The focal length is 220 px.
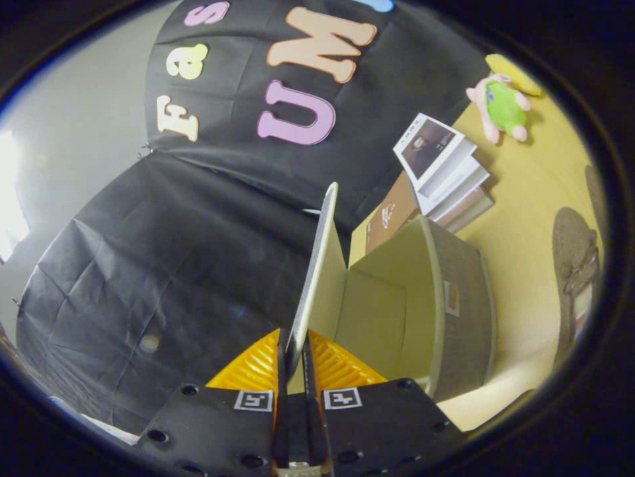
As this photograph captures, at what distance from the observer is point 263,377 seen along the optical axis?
76 millimetres

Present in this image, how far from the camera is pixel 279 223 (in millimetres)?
1028

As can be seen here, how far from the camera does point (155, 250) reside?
2.349ft

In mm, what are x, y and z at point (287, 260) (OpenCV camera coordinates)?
(-128, 105, 919)

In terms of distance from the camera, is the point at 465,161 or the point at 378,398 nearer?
the point at 378,398

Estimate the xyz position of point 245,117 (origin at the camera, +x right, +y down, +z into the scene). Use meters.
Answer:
(-0.298, -0.622, 0.785)

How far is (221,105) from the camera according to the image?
28.71 inches

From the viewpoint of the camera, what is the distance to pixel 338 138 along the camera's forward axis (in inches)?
31.83

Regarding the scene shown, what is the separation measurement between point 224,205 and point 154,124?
0.783m

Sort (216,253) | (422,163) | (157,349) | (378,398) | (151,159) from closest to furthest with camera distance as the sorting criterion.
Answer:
(378,398)
(422,163)
(157,349)
(216,253)
(151,159)

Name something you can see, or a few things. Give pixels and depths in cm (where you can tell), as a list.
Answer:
- yellow table [526,218]
- storage box [460,311]
- brown carton [387,218]: 58.2 cm

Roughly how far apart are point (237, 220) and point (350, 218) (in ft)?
1.983

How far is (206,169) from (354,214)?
0.877 metres

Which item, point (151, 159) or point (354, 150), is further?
point (151, 159)

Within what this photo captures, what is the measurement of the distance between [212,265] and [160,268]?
0.222 metres

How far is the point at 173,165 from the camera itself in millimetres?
1009

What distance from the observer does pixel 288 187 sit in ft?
3.666

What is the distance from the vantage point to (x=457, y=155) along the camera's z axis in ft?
1.048
